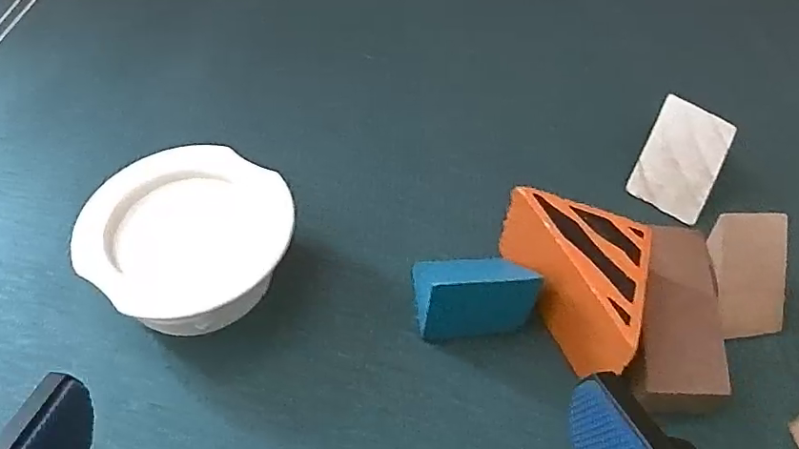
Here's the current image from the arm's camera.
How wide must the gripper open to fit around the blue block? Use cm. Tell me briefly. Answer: Around 3.2 cm across.
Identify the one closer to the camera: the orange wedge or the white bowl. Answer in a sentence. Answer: The closer one is the orange wedge.
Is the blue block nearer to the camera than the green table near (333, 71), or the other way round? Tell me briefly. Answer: The blue block, by the look of it.
